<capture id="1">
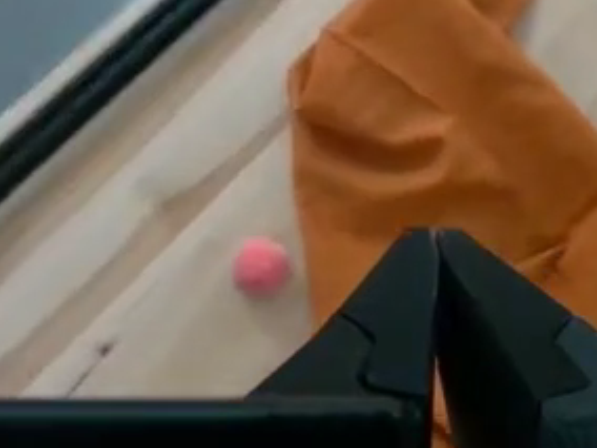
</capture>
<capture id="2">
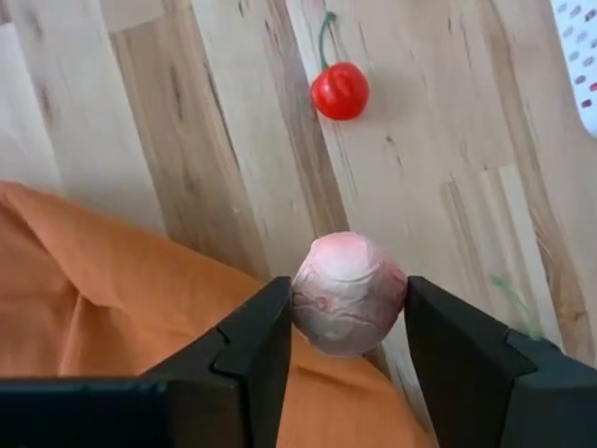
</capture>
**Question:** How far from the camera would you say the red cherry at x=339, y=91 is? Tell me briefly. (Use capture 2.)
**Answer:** The camera is 17.8 cm from the red cherry at x=339, y=91.

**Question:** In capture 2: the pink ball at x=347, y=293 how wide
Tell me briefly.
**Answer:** About 2.8 cm, judging by the image.

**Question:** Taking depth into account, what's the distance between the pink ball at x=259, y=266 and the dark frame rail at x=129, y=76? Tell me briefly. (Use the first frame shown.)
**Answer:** They're about 16.0 cm apart.

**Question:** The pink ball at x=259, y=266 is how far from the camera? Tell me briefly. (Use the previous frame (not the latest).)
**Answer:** 39.4 cm.

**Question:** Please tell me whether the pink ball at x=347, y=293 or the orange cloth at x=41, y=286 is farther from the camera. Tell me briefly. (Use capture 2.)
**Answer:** The orange cloth is further away.

